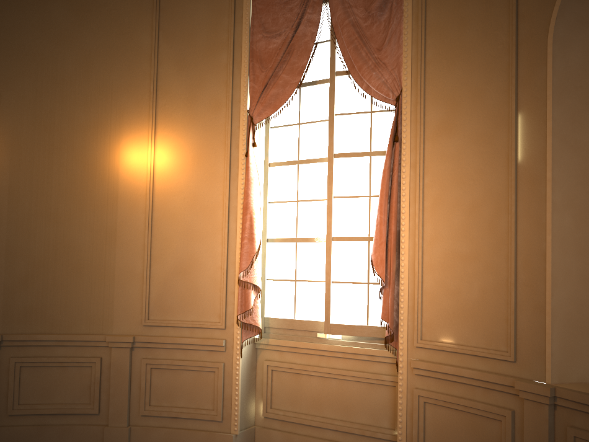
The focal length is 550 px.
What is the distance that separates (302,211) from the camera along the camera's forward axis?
436 centimetres

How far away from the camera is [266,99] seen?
4308mm

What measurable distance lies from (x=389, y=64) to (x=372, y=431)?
2.58 meters

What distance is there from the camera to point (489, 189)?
3142mm

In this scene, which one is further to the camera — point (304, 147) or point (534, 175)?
point (304, 147)

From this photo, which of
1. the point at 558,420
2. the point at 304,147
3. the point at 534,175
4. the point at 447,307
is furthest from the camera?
the point at 304,147

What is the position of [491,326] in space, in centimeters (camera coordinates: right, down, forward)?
(112, 60, 306)

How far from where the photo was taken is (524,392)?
278 centimetres

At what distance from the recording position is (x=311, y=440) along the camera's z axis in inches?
161

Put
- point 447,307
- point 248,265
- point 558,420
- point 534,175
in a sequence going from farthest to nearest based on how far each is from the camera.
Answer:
point 248,265, point 447,307, point 534,175, point 558,420

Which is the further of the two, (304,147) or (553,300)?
(304,147)

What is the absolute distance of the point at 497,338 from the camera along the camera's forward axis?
9.91 ft

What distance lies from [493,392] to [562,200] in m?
1.13

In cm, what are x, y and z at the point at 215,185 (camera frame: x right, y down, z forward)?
(-63, -28, 444)

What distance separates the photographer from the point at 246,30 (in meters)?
4.46

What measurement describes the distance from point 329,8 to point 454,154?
1.60 metres

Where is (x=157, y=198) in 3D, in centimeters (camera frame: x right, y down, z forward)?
(-111, -18, 453)

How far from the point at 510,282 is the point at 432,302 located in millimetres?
568

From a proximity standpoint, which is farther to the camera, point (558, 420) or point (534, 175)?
point (534, 175)

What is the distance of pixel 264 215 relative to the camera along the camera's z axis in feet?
14.9

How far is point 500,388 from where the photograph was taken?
2954mm

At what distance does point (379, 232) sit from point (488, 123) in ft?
3.19

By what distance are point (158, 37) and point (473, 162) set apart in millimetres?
2841
